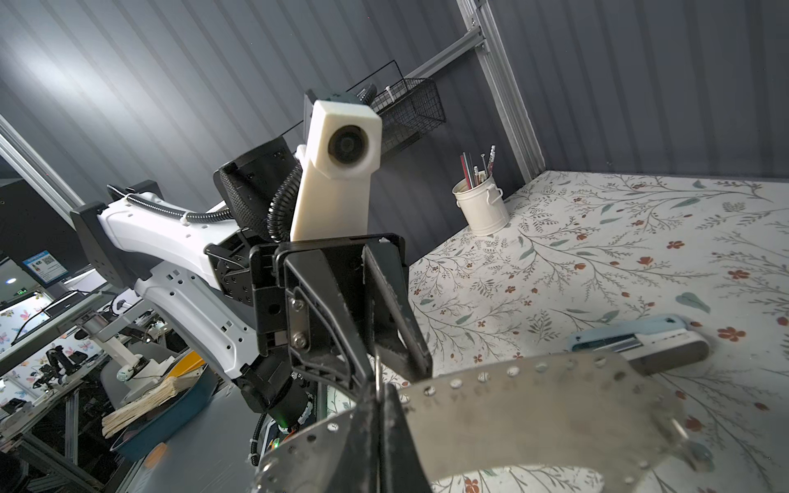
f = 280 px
- axial distance tip to the stapler seen at (640, 342): 13.8 centimetres
- the stapler seen at (640, 342) horizontal offset from tool tip: right 26.2 centimetres
